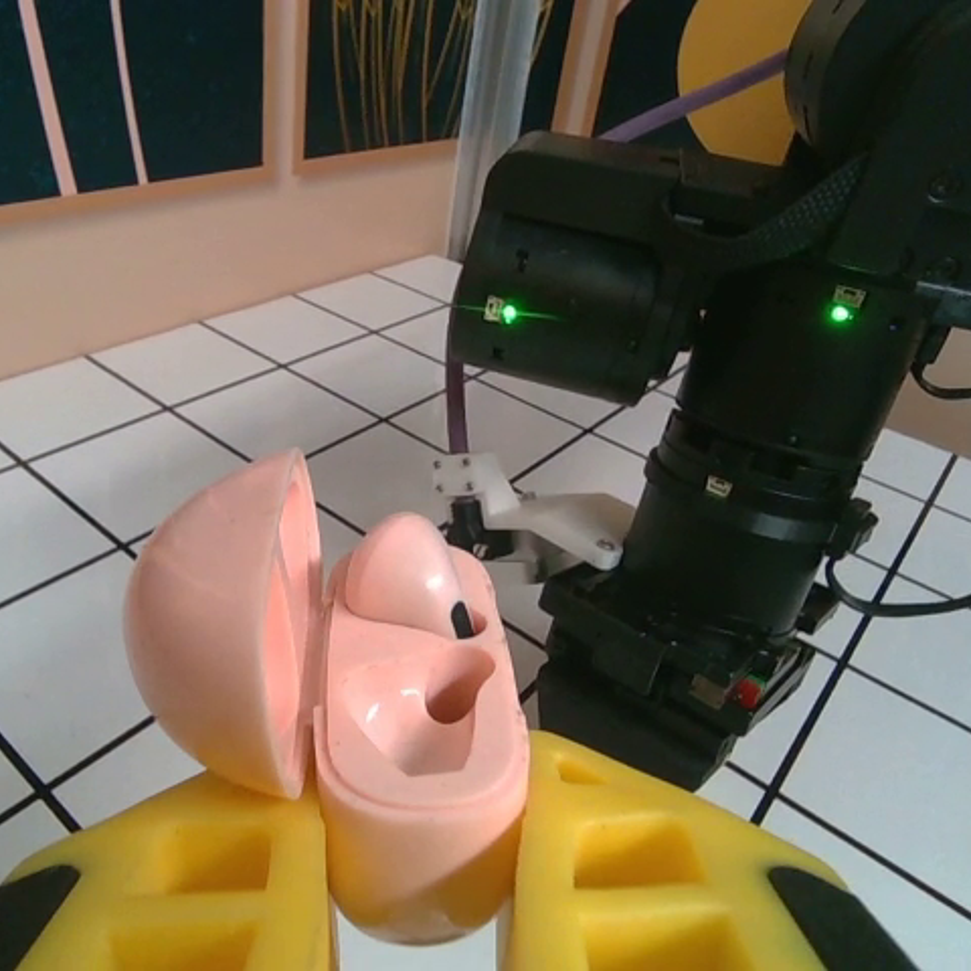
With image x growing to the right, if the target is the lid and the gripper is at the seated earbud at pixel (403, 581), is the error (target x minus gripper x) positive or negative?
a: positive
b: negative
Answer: b
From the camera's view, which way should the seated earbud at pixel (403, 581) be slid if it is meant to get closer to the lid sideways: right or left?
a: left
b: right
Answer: a
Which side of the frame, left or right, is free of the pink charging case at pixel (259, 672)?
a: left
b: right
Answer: b
